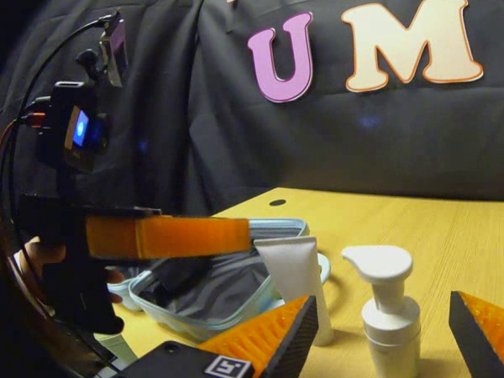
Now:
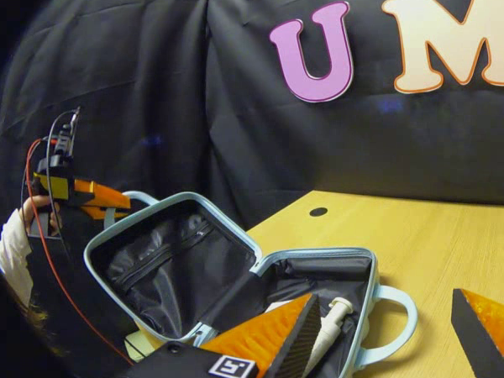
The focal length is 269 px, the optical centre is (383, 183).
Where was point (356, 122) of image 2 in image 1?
[315, 119]
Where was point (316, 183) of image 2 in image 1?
[280, 180]
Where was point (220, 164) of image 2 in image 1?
[196, 161]
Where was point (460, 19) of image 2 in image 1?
[407, 25]
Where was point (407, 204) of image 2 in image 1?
[358, 197]
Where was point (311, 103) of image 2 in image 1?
[277, 103]
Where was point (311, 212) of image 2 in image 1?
[269, 204]
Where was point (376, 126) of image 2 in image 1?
[330, 123]
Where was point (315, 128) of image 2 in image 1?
[280, 127]
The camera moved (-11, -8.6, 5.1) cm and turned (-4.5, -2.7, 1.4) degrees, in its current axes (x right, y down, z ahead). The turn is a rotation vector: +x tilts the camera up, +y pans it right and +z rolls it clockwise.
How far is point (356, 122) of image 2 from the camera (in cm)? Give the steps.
Same point in image 1: (315, 119)
Lens distortion: too large to triangulate
Depth by eye ≈ 74.4 cm
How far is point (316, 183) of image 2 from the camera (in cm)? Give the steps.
Same point in image 1: (280, 180)
Lens distortion: too large to triangulate
Depth by eye ≈ 90.2 cm
